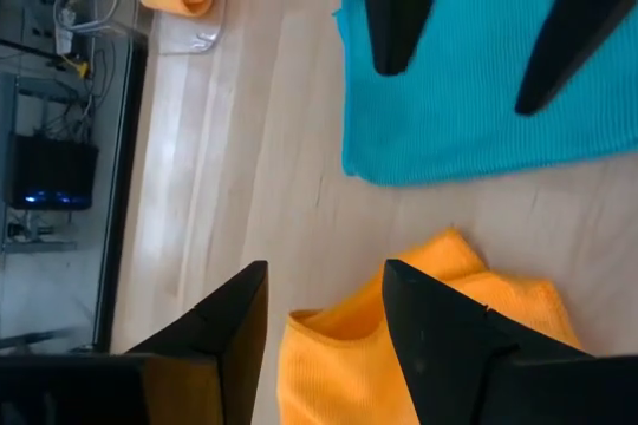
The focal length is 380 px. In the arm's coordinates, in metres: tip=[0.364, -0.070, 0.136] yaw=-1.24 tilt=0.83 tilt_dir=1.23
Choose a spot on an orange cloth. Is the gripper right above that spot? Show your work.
Orange cloth: at (340, 384)
Going straight down, the gripper lands at: (466, 274)
Offset right in the image ≈ -0.057 m
Offset up in the image ≈ -0.060 m
Image right, in the arm's axes = (cos(yaw), sin(yaw)) = (cos(-1.24), sin(-1.24)) = (0.325, -0.946)
Image up, in the arm's axes = (-sin(yaw), cos(yaw)) = (0.946, 0.325)
Move = offset right · image right + offset up · image up = -0.057 · (0.325, -0.946) + (-0.060) · (0.946, 0.325) = (-0.075, 0.034) m
New position = tip + move = (0.364, -0.070) + (-0.075, 0.034) = (0.289, -0.036) m
Distance to move = √((-0.075)² + 0.034²) = 0.082 m
Lined up (within 0.02 m)? 0.082 ≥ 0.02, so no
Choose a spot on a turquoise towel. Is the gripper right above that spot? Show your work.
Turquoise towel: at (435, 129)
Going straight down, the gripper lands at: (466, 274)
Offset right in the image ≈ -0.011 m
Offset up in the image ≈ 0.085 m
Image right, in the arm's axes = (cos(yaw), sin(yaw)) = (cos(-1.24), sin(-1.24)) = (0.325, -0.946)
Image up, in the arm's axes = (-sin(yaw), cos(yaw)) = (0.946, 0.325)
Move = offset right · image right + offset up · image up = -0.011 · (0.325, -0.946) + 0.085 · (0.946, 0.325) = (0.077, 0.038) m
New position = tip + move = (0.364, -0.070) + (0.077, 0.038) = (0.441, -0.032) m
Distance to move = √(0.077² + 0.038²) = 0.086 m
Lined up (within 0.02 m)? 0.086 ≥ 0.02, so no
